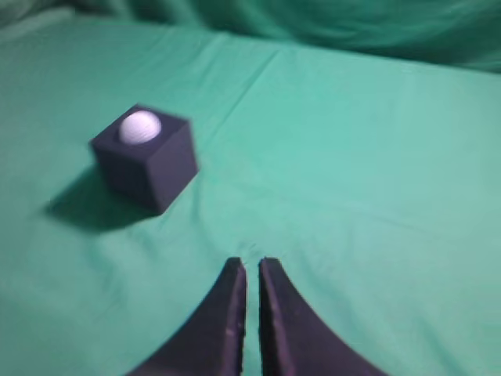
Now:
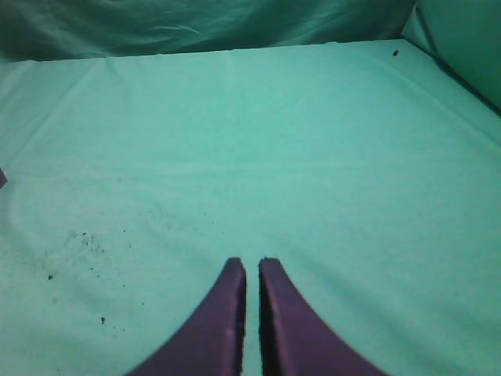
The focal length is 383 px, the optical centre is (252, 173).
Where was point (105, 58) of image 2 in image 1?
[289, 44]
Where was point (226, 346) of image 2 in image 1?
on the gripper
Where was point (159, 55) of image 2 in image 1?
[340, 51]
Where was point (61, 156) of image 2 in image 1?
[241, 157]
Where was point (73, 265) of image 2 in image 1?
hidden
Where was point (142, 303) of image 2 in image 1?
hidden
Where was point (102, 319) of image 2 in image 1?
hidden
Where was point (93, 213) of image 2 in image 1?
[261, 228]
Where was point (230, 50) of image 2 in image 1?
[412, 63]
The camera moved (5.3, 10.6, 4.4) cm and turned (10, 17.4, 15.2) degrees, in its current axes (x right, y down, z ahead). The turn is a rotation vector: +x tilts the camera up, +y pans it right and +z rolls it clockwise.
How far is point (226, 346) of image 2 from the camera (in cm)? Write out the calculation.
Match in image 1: it moves with the camera, so can't triangulate
Estimated depth ≈ 7.1 cm
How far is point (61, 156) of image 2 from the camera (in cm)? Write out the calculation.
Match in image 1: (241, 157)
Lens distortion: small
With the camera's turn undone = (241, 157) rotated by (-10, -17.4, -15.2) degrees = (125, 245)
Shift in y = 245 - 156 = 89 px
Pixels from centre = 245 - 173 = 72 px
Depth = (focal length * move down - pixels from centre * move ahead) / shift = (383 * 10.6 - 72 * 4.4) / 89 = (4059.8 - 316.8) / 89 = 3743 / 89 = 42.1 cm
